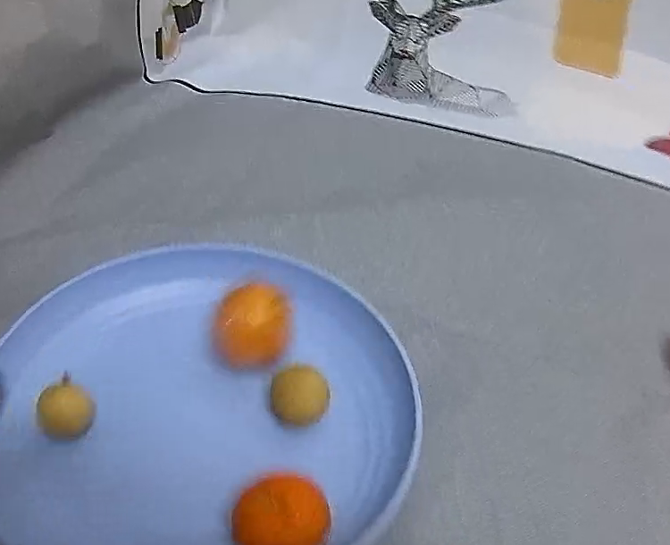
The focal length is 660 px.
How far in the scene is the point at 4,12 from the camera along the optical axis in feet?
1.20

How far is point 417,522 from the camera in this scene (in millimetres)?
260

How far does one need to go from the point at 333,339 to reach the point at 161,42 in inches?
13.95

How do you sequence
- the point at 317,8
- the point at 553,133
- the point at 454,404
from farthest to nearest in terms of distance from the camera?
the point at 317,8 > the point at 553,133 > the point at 454,404

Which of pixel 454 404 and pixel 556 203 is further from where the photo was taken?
pixel 556 203

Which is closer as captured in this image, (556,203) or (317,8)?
(556,203)

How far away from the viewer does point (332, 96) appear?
1.763 feet

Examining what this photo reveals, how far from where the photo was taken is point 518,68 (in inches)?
21.74

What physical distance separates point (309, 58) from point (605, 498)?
445mm

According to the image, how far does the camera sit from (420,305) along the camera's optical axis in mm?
358

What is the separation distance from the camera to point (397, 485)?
24.7 centimetres

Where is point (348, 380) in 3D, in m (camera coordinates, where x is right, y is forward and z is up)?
(0.006, 0.303, -0.049)

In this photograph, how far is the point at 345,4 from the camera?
0.58 m

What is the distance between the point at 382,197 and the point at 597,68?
263mm

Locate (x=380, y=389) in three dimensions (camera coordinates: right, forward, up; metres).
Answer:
(0.020, 0.295, -0.052)

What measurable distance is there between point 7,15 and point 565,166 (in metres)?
0.40

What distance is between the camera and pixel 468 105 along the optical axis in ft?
1.75
